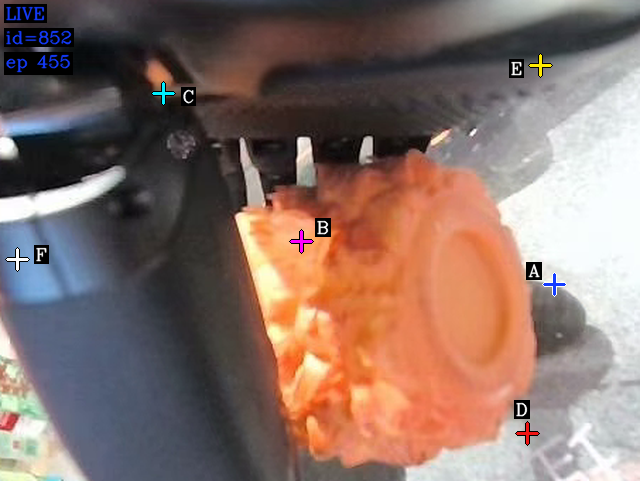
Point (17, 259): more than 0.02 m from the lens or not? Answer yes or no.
yes
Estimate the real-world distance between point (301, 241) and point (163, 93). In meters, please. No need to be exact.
0.05 m
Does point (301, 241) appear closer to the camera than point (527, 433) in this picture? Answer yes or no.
yes
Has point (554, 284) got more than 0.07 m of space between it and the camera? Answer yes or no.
yes
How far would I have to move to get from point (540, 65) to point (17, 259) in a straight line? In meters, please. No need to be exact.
0.06 m
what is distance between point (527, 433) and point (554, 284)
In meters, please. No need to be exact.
0.05 m
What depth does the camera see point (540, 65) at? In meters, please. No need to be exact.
0.05 m
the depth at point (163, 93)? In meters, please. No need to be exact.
0.05 m
